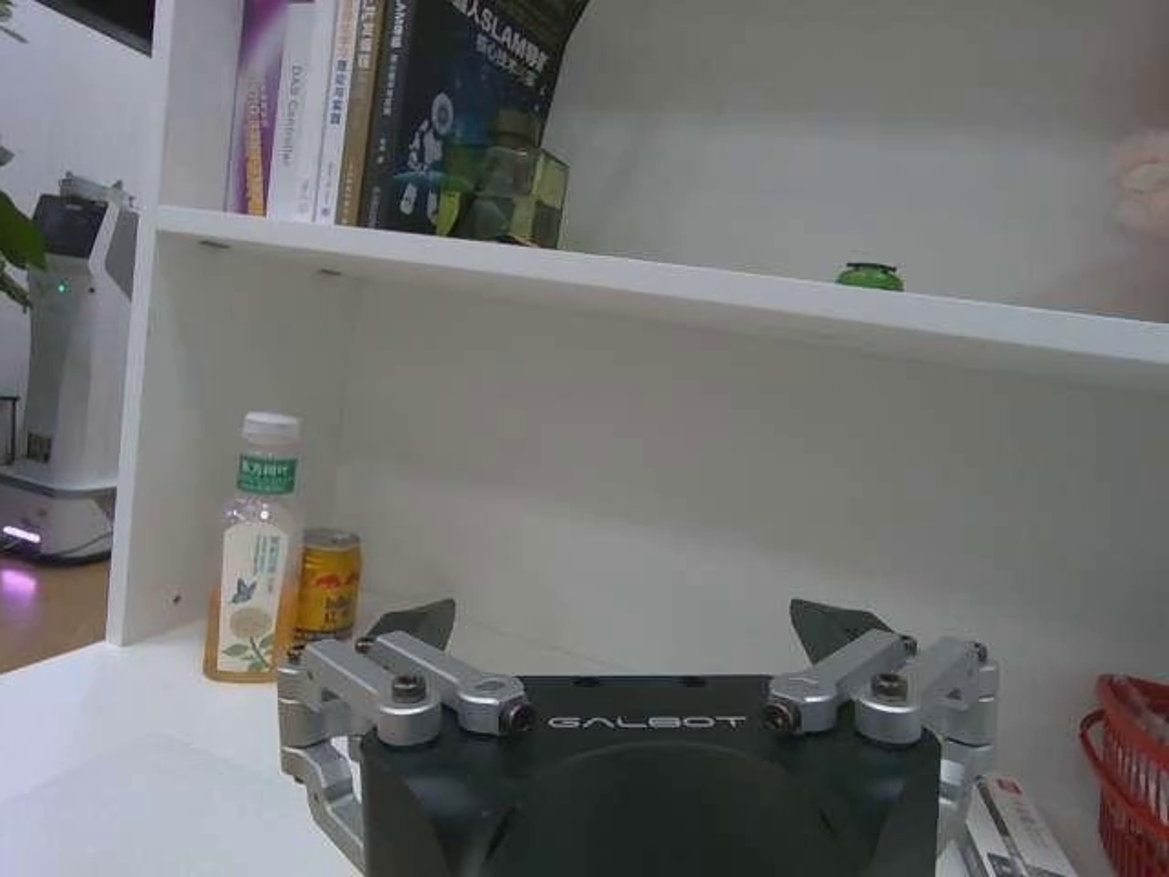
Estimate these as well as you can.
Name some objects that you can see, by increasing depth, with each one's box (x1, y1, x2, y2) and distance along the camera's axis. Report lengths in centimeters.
- small green jar: [837, 263, 904, 291], 42.1 cm
- white box: [959, 775, 1076, 877], 46.6 cm
- book: [336, 0, 387, 225], 51.7 cm
- book: [314, 0, 362, 225], 52.0 cm
- plastic tea bottle: [205, 413, 303, 682], 53.2 cm
- book: [267, 0, 338, 221], 54.2 cm
- book: [360, 0, 588, 234], 54.3 cm
- green glass bottle: [437, 110, 568, 248], 54.7 cm
- book: [226, 0, 287, 216], 55.0 cm
- yellow drink can: [294, 528, 362, 643], 61.3 cm
- green plant: [0, 0, 46, 307], 205.1 cm
- white robot: [0, 175, 139, 561], 238.2 cm

